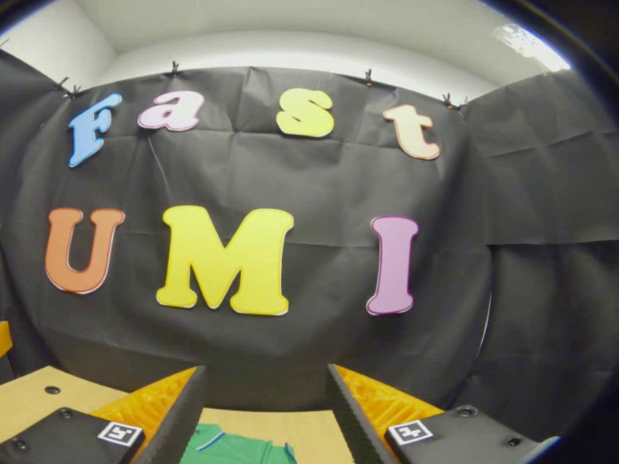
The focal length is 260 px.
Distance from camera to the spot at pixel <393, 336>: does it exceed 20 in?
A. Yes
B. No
A.
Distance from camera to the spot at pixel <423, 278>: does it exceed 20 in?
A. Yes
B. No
A.
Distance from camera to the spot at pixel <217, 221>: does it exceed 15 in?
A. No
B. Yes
B.
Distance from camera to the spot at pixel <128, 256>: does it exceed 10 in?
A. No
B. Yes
B.
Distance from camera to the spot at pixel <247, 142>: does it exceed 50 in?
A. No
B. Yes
A.
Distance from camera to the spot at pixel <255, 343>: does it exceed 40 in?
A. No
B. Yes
A.
